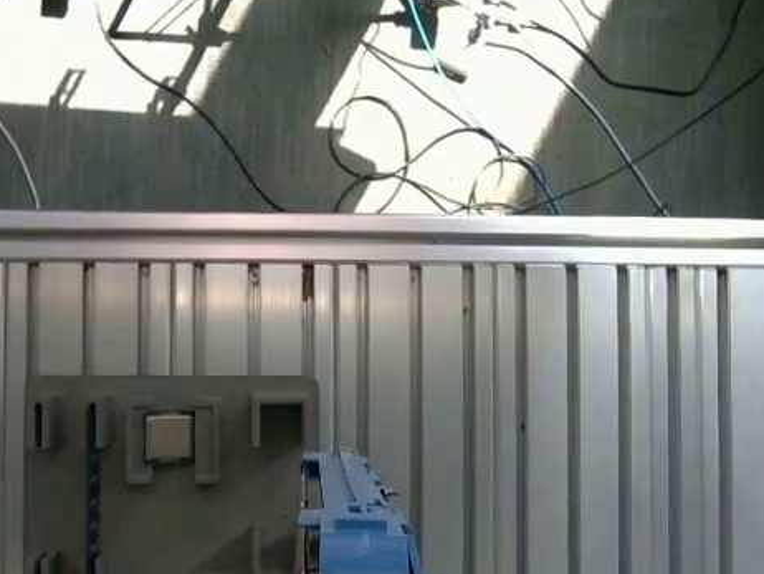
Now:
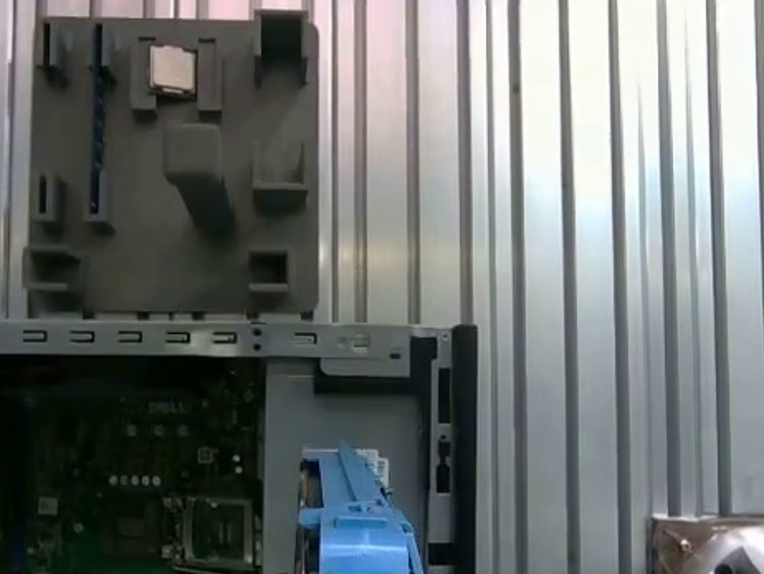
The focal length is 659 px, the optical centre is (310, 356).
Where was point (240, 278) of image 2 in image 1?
out of view
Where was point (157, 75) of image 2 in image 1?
[154, 446]
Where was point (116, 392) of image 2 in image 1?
out of view
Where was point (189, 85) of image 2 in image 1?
[186, 451]
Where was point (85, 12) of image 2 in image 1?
[77, 369]
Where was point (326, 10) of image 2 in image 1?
[327, 347]
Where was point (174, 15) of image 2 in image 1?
[169, 366]
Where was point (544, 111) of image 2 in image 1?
[552, 452]
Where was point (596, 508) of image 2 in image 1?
out of view
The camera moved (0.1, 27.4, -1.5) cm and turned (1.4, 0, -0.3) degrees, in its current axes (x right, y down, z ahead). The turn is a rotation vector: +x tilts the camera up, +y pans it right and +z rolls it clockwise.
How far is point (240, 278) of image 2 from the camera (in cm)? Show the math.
Same point in image 1: out of view, so can't triangulate
Depth: about 47.5 cm
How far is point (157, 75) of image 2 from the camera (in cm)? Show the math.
Same point in image 1: (154, 446)
Lens distortion: small
Corrected for the turn = (154, 446) rotated by (-1.4, 0, 0.3) degrees = (153, 462)
Disparity in y = 462 - 75 = 387 px
Pixels from centre = 462 - 356 = 106 px
Depth = (focal length * move down - pixels from centre * move ahead) / disparity = (659 * 27.4 - 106 * (-1.5)) / 387 = (18056.6 - (-159)) / 387 = 18215.6 / 387 = 47.1 cm
